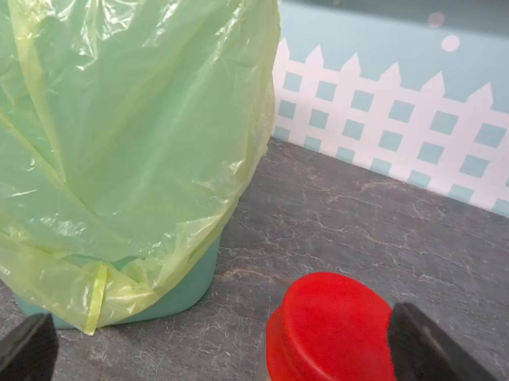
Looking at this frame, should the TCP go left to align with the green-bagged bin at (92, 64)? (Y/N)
Y
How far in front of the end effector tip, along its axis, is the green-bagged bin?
around 3.7 inches
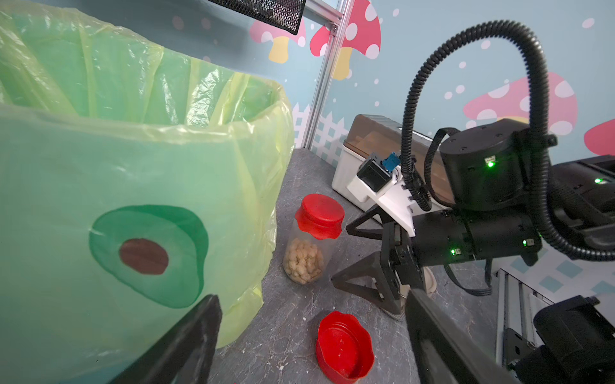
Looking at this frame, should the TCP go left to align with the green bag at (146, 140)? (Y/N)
Y
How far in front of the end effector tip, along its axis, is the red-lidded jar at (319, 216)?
around 7.1 inches
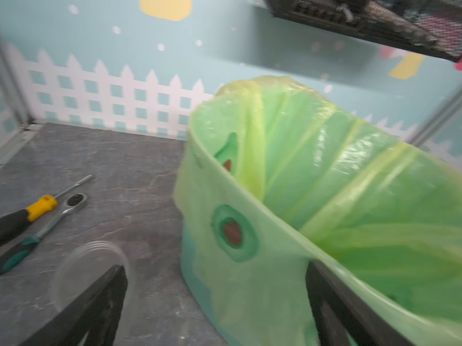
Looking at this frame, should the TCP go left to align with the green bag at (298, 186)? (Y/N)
N
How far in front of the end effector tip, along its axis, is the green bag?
around 7.4 inches
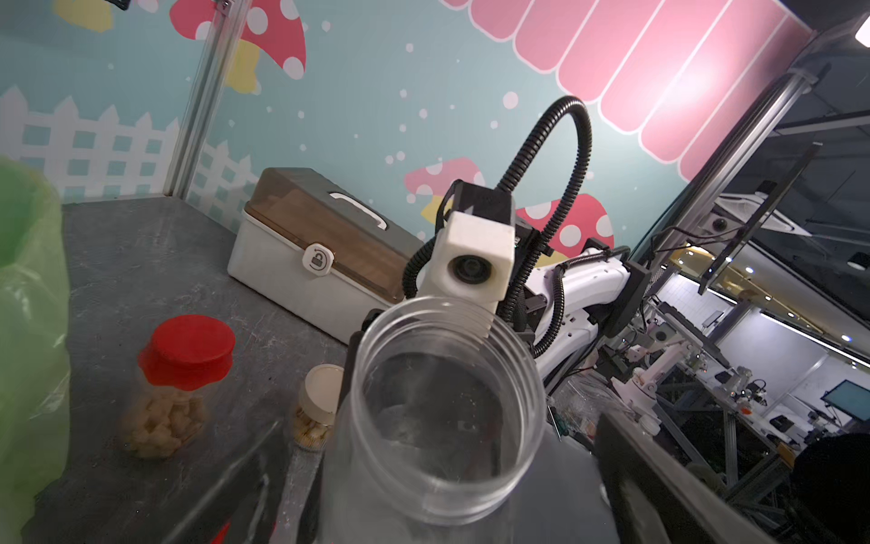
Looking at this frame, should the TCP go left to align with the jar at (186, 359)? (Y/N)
Y
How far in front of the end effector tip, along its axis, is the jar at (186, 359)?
around 5.6 inches
